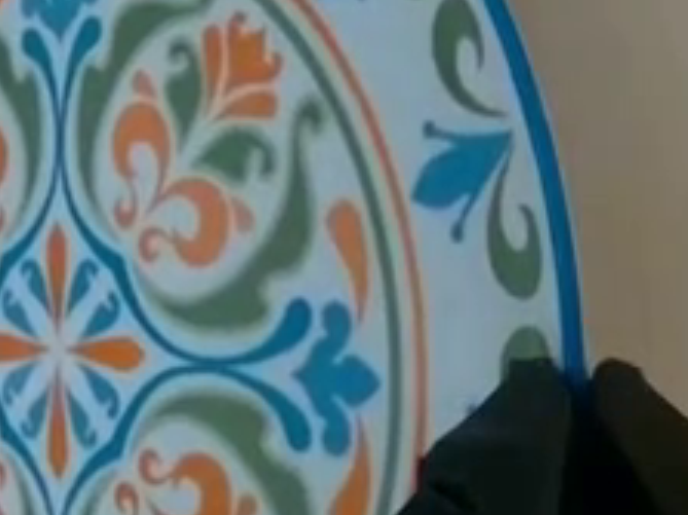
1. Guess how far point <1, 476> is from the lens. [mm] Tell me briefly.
The distance from the camera to point <1, 476> is 170 mm.
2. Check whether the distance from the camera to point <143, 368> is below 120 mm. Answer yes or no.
No
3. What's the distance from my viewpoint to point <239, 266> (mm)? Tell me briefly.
Measured from the camera, point <239, 266> is 143 mm away.
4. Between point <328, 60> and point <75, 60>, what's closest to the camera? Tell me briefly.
In the comparison between point <328, 60> and point <75, 60>, the closer to the camera is point <328, 60>.
